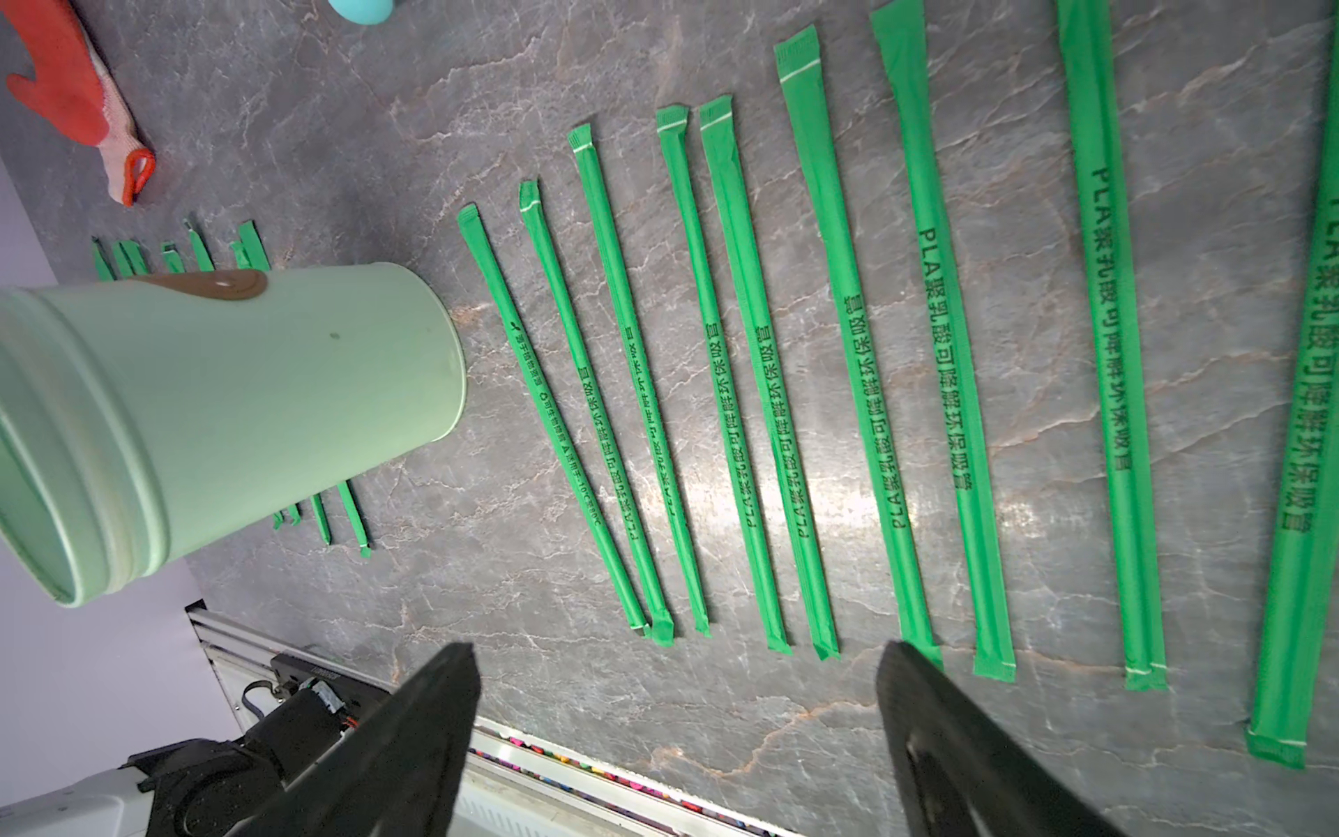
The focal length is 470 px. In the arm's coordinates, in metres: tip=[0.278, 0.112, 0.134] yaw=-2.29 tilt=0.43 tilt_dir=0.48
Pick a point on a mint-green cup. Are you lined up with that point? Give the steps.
Mint-green cup: at (188, 411)
Going straight down, the gripper lands at: (787, 451)
Gap right in the image: about -0.193 m
Gap up in the image: about 0.025 m
Image right, in the arm's axes = (cos(yaw), sin(yaw)) = (cos(-2.29), sin(-2.29)) = (-0.659, -0.752)
Image up, in the arm's axes = (-sin(yaw), cos(yaw)) = (0.752, -0.659)
Move = gap right * image right + gap up * image up = -0.193 * (-0.659, -0.752) + 0.025 * (0.752, -0.659) = (0.146, 0.129) m
Goal = tip + move = (0.278, 0.112) + (0.146, 0.129) = (0.424, 0.241) m
Length of the move = sqrt(0.146^2 + 0.129^2) = 0.195 m
Lined up (within 0.02 m)? 0.195 >= 0.02, so no
